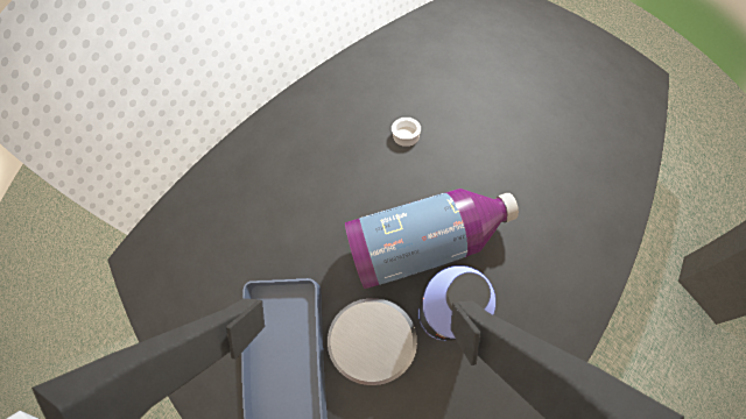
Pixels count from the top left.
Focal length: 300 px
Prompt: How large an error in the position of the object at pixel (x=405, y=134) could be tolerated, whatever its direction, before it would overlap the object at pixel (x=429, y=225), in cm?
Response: 10

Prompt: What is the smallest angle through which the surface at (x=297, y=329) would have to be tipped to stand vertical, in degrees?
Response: 90

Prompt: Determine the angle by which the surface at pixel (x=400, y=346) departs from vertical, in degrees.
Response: 90

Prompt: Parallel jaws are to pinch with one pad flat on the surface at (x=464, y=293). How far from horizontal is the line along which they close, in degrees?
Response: 90

